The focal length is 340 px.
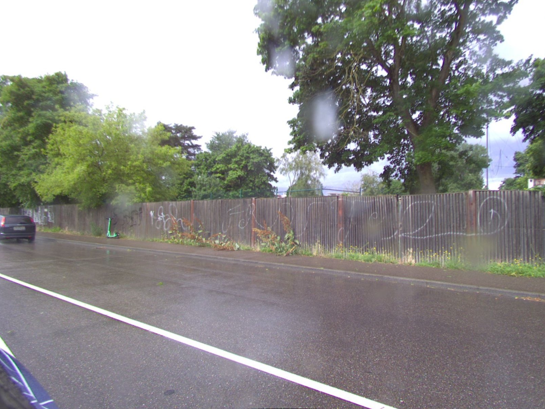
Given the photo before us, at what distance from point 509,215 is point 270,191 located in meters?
64.3

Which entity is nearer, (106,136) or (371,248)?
(371,248)

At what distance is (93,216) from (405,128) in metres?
20.4

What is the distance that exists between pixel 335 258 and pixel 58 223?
24.3 m

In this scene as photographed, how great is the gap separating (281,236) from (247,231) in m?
1.75

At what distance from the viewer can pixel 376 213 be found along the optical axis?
10.4m

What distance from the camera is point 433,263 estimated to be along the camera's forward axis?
939cm

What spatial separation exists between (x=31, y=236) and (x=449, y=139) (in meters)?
21.2

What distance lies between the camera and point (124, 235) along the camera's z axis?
2040cm

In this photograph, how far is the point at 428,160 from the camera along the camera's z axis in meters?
14.8

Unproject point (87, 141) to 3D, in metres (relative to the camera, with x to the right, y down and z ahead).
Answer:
(-10.64, -3.55, 20.09)

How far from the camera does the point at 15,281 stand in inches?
306

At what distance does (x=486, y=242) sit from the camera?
8.71 metres

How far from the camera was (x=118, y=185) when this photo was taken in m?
20.8

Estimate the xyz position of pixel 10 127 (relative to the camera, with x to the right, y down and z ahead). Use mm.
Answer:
(-18823, -5406, 25385)

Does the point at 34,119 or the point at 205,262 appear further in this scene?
the point at 34,119

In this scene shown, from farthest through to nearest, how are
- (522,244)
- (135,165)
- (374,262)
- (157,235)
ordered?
(135,165), (157,235), (374,262), (522,244)

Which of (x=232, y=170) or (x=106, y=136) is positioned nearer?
(x=106, y=136)

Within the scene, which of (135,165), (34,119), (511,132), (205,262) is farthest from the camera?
(34,119)

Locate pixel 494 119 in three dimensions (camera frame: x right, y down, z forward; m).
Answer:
(11.11, -4.13, 16.45)

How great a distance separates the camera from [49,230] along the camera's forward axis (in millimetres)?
27928

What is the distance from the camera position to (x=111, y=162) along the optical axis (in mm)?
20483

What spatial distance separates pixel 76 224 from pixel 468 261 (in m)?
25.0
